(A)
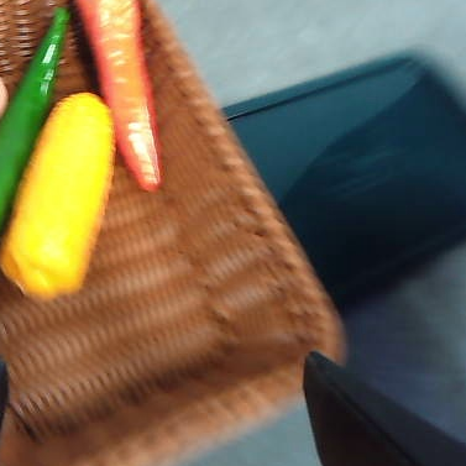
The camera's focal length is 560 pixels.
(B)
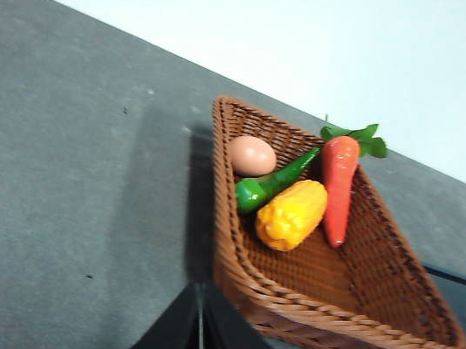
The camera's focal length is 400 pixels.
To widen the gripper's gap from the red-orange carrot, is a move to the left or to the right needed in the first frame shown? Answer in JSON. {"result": "right"}
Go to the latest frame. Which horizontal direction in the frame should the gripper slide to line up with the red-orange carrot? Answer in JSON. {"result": "right"}
